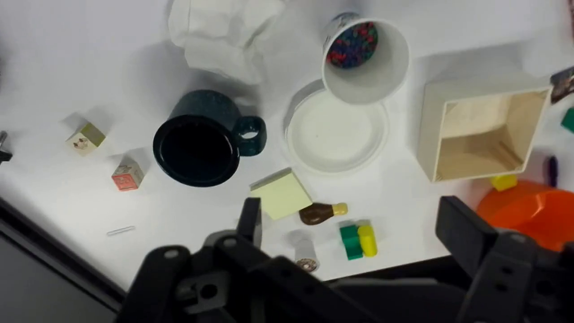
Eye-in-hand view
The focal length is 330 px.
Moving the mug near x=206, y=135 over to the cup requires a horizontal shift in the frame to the right.
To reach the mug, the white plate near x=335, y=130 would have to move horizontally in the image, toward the left.
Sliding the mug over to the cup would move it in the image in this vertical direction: up.
